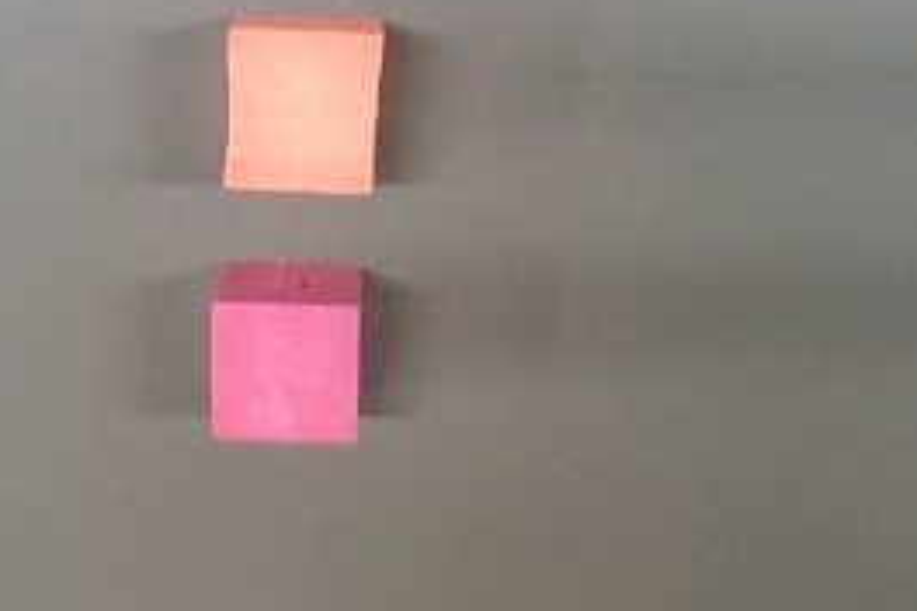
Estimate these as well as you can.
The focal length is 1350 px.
Operator: which way must the small matte orange foam-like cube near (x=303, y=105) travel sideways to end up centred in the photo?
Robot: Right.
Operator: Is the small matte orange foam-like cube near (x=303, y=105) too big across to fit between gripper fingers set to 0.02 m?
Robot: Yep.
Operator: In the image, does the small matte orange foam-like cube near (x=303, y=105) appear up or down from the red-pink?
Robot: Up.
Operator: Is the red-pink more than 0.1 m wide from edge to edge?
Robot: Nope.
